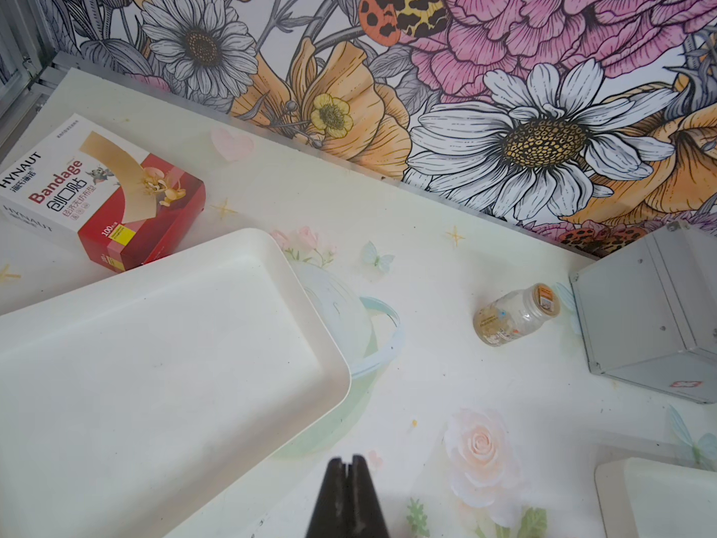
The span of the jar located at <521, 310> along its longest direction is 10cm.
